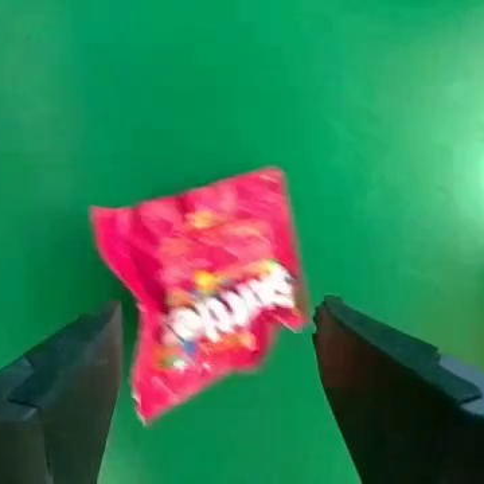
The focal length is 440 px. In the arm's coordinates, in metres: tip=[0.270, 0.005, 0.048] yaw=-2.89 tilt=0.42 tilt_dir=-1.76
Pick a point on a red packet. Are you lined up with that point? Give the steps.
Red packet: pixel (206, 281)
Going straight down, the gripper lands at: (192, 299)
Gap right in the image ≈ 0.005 m
Gap up in the image ≈ 0.006 m
Image right, in the arm's axes = (cos(yaw), sin(yaw)) = (cos(-2.89), sin(-2.89)) = (-0.969, -0.249)
Image up, in the arm's axes = (-sin(yaw), cos(yaw)) = (0.249, -0.969)
Move = gap right * image right + gap up * image up = 0.005 * (-0.969, -0.249) + 0.006 * (0.249, -0.969) = (-0.003, -0.007) m
New position = tip + move = (0.270, 0.005) + (-0.003, -0.007) = (0.267, -0.002) m
Length of the move = sqrt((-0.003)^2 + (-0.007)^2) = 0.008 m
Lined up (within 0.02 m)? 0.008 < 0.02, so yes
